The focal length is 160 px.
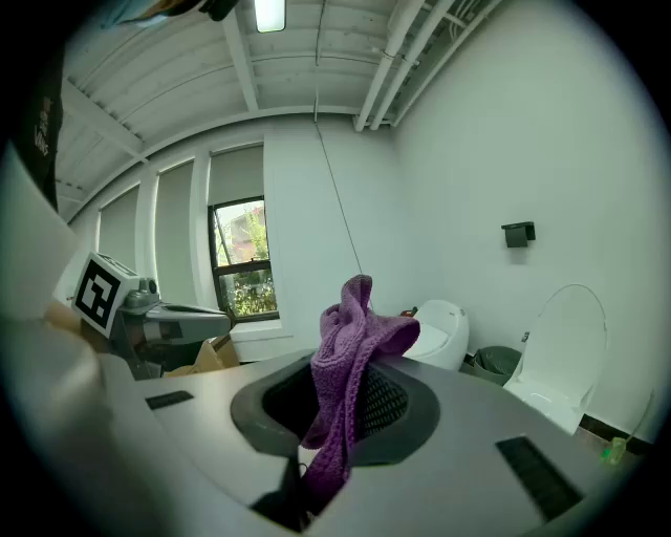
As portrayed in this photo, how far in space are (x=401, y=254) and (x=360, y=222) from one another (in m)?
0.561

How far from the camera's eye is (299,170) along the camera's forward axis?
1450 mm

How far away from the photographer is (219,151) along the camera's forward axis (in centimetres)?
139.5

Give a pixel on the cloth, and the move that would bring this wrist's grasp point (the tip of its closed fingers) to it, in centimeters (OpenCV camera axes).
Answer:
(352,362), offset (1.6, 0.1, -2.3)

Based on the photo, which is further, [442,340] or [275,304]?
[275,304]

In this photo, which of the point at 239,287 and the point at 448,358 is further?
the point at 239,287

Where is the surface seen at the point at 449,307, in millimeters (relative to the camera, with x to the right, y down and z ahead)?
(771, 271, 946)

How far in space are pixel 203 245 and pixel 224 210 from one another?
20.40 inches

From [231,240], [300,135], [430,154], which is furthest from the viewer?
[231,240]

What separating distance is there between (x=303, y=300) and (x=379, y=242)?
3.150 ft

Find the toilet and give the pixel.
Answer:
(560, 367)

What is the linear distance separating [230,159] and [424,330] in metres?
2.597

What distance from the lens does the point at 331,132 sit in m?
1.490

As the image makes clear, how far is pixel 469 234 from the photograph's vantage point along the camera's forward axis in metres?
0.991

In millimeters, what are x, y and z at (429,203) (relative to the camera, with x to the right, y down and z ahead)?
(888, -624, 1347)

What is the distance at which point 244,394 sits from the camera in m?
0.050

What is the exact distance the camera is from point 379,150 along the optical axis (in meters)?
1.586

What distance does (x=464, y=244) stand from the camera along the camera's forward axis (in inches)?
41.13

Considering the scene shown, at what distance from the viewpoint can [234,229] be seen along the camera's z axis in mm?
1653
